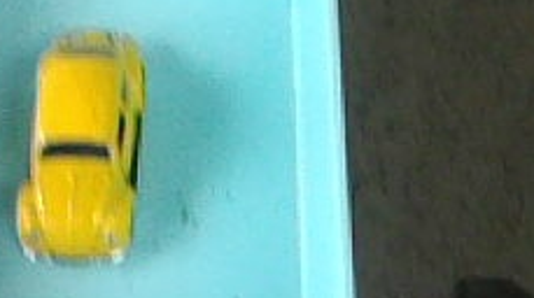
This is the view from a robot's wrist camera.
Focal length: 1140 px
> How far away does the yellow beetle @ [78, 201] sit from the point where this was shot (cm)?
45.1 cm
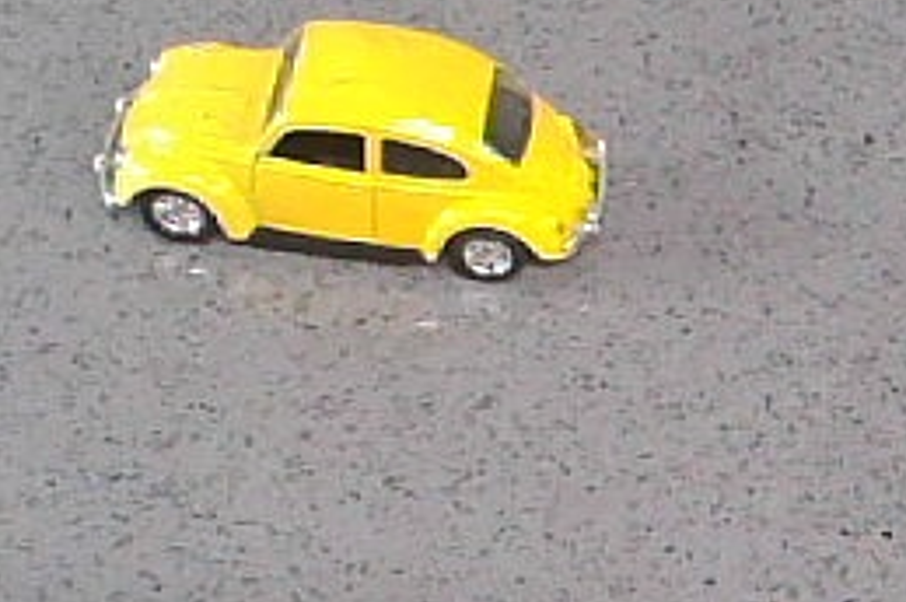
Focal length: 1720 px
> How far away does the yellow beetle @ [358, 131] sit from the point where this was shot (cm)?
36.4 cm
